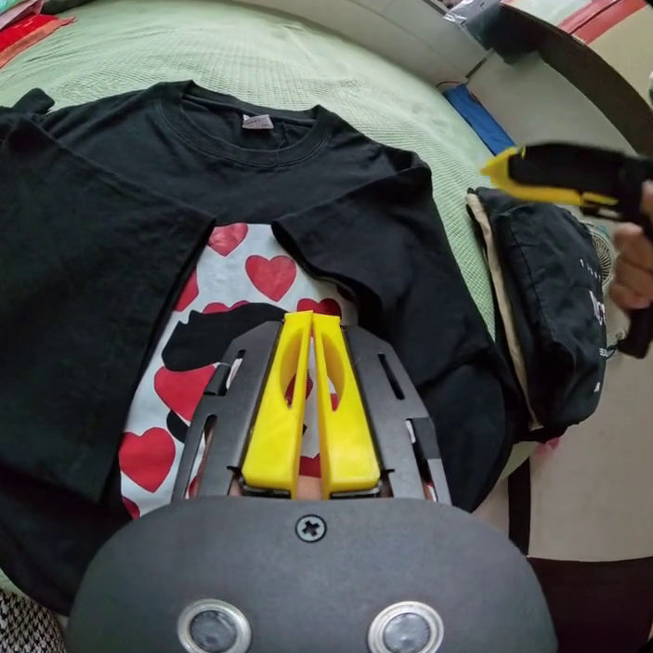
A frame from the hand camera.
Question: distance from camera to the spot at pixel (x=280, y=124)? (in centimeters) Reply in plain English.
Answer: The distance from the camera to the spot at pixel (x=280, y=124) is 23.5 centimeters.

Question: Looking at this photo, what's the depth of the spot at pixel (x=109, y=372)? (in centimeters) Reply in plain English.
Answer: From the lens, the spot at pixel (x=109, y=372) is about 11.7 centimeters away.

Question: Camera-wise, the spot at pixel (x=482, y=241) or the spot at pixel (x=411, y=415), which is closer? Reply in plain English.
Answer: Comparing the spot at pixel (x=482, y=241) with the spot at pixel (x=411, y=415), the nearer to the camera is the spot at pixel (x=411, y=415).

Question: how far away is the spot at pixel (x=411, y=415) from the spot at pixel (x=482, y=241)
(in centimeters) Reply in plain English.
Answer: The spot at pixel (x=482, y=241) and the spot at pixel (x=411, y=415) sit about 39.4 centimeters from each other.

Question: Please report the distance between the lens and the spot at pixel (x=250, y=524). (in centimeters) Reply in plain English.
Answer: Along the camera's viewing axis, the spot at pixel (x=250, y=524) is 4.5 centimeters out.

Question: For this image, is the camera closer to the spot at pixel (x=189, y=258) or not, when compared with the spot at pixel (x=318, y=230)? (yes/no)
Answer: Yes

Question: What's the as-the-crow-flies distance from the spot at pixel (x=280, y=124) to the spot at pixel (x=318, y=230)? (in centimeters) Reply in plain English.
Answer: Taking depth into account, the spot at pixel (x=280, y=124) and the spot at pixel (x=318, y=230) are 15.1 centimeters apart.

